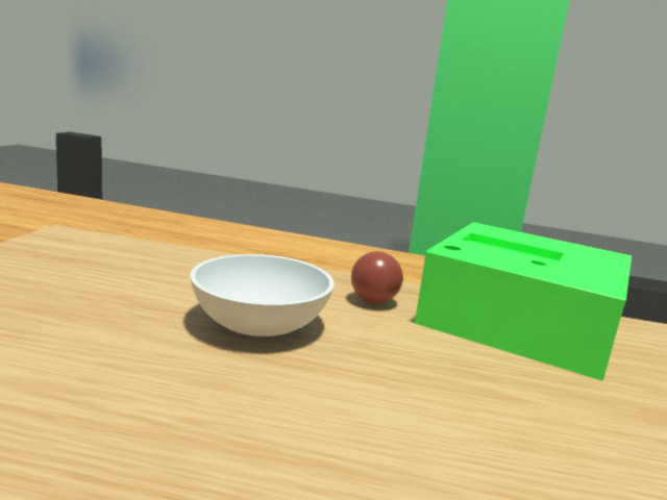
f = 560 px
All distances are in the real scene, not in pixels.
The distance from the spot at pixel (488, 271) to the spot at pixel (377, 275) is 8.6 cm.
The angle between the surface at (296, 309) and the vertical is 13 deg.
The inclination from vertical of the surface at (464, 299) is 0 deg.
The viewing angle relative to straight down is 73 deg.
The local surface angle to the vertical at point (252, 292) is 47 deg.
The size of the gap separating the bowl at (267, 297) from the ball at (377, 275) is 3.7 cm.
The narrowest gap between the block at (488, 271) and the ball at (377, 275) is 2.2 cm.
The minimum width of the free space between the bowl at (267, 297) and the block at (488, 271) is 6.9 cm.
